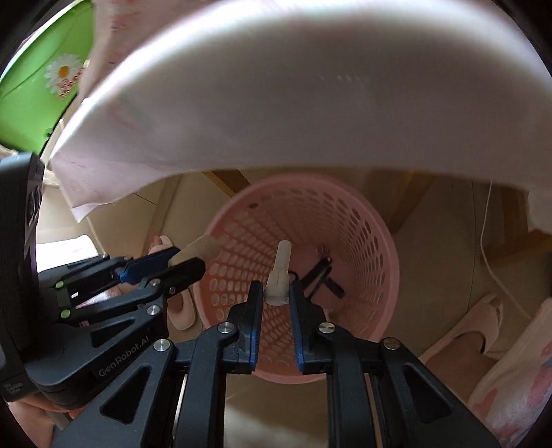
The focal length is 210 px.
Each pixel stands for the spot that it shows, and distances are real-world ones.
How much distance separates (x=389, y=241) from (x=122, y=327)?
0.228 m

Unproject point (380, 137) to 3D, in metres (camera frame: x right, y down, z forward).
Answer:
(0.025, -0.023, 0.043)

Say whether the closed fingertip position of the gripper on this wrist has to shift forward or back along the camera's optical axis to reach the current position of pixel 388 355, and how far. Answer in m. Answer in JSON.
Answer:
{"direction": "back", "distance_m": 0.071}

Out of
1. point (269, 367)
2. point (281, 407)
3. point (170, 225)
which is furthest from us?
point (170, 225)

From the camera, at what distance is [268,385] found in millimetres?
383

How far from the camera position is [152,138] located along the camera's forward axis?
6.8cm

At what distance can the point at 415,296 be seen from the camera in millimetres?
343

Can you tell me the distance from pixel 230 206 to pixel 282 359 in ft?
0.677

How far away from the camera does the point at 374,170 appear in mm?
450

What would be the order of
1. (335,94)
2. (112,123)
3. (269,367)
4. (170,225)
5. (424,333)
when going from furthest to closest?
1. (170,225)
2. (424,333)
3. (269,367)
4. (112,123)
5. (335,94)

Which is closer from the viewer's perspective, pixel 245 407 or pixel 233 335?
pixel 233 335

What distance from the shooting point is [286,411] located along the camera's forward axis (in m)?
0.349

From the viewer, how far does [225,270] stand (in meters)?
0.301

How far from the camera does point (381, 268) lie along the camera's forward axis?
0.721 feet

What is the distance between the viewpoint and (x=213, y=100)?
0.151 ft

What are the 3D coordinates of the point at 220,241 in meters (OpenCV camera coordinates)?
(-0.076, 0.012, 0.284)

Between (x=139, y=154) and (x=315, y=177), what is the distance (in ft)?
0.647

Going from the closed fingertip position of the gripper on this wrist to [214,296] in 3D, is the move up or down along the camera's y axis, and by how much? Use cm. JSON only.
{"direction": "down", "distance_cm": 4.9}

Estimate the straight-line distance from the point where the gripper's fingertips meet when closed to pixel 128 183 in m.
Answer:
0.146

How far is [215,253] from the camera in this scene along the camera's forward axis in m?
0.178

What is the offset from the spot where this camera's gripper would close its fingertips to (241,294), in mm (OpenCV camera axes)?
(-56, 62, 196)

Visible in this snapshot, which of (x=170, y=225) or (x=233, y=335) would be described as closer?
(x=233, y=335)

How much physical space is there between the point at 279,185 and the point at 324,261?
0.216m

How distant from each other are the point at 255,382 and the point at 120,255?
0.466m

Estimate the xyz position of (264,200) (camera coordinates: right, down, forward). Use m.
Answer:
(-0.016, -0.044, 0.287)

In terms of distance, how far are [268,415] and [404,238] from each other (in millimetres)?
497
